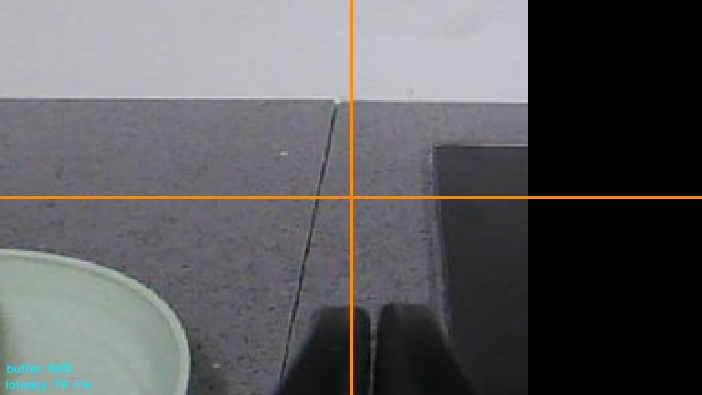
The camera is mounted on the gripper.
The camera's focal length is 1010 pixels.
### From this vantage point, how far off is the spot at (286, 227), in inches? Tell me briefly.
Depth: 18.9 inches.

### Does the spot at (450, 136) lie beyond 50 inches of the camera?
no

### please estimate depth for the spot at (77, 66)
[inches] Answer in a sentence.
The spot at (77, 66) sits about 26.6 inches away.

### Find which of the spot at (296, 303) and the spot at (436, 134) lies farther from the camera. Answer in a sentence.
That's the spot at (436, 134).

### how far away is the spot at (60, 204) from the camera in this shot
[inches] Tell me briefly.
20.4 inches, roughly.

